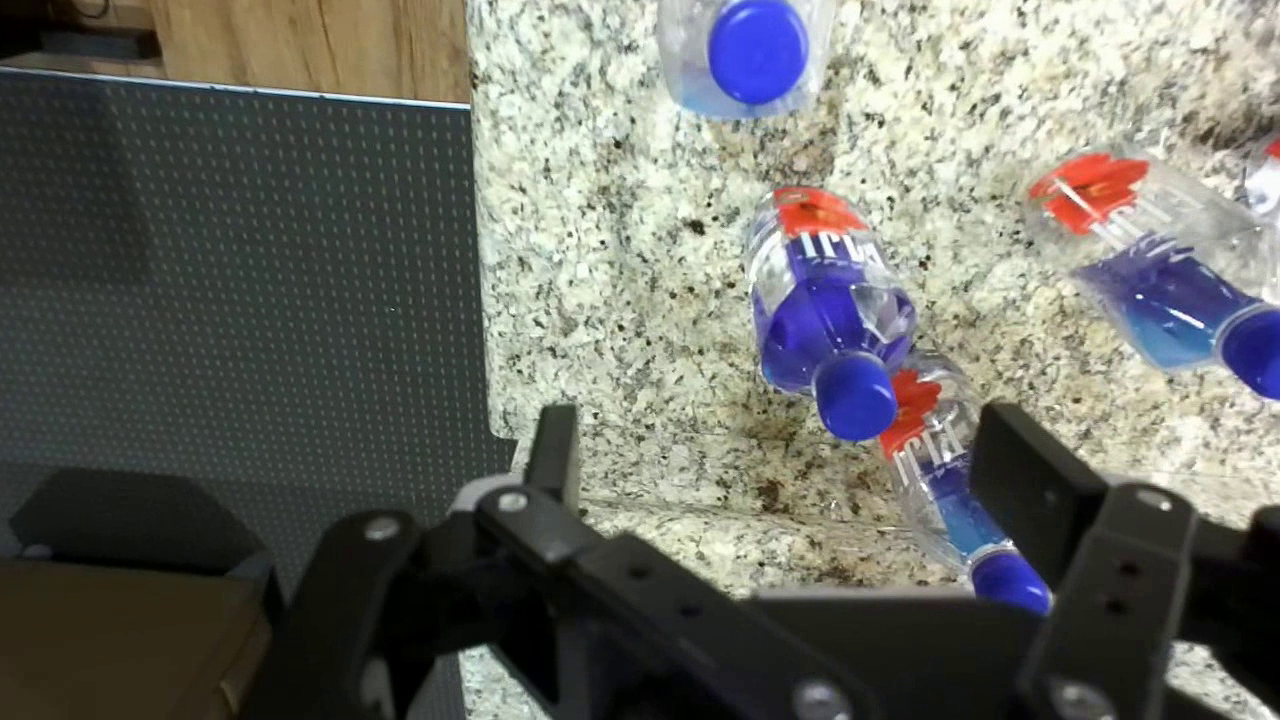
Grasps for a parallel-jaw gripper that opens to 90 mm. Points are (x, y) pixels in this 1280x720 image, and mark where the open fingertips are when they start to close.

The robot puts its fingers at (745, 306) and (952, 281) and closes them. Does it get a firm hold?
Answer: No

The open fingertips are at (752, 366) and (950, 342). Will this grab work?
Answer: Yes

